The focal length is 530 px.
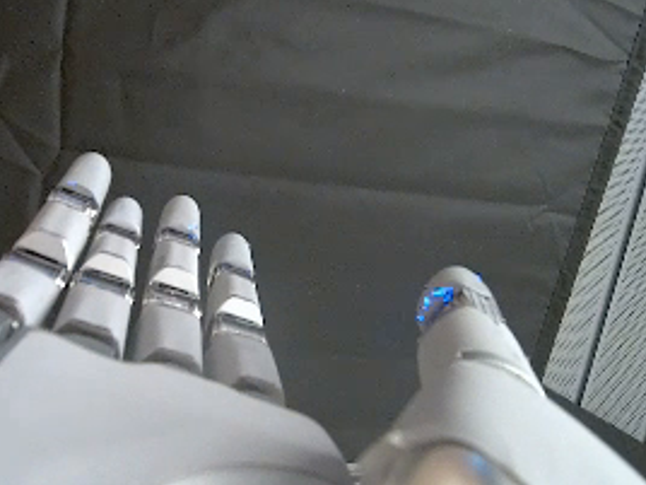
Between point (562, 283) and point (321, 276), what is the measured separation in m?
0.40

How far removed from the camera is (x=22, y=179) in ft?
1.73

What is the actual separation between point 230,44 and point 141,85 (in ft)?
0.36

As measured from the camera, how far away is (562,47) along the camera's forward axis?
767 millimetres

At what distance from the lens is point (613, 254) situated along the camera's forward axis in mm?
1603

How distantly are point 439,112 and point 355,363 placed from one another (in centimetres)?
32.7

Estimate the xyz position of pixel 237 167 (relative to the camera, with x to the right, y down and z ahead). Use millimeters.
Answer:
(-104, -81, 620)

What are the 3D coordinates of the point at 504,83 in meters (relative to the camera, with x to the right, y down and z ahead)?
(0.227, -0.191, 0.743)

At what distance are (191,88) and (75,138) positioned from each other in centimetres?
13.7

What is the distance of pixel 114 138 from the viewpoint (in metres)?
0.56

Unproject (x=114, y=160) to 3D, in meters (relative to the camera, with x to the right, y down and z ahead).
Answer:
(-0.232, -0.084, 0.561)

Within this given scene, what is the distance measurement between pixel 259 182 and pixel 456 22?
30.5 centimetres

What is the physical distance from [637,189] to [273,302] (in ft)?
4.14

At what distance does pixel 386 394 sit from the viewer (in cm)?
79.8

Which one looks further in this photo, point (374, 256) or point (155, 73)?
point (374, 256)

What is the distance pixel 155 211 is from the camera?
1.940 ft

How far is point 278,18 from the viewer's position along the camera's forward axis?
1.976 ft

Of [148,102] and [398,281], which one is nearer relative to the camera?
[148,102]

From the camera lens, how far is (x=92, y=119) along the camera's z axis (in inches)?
21.41

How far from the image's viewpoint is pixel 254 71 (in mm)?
604
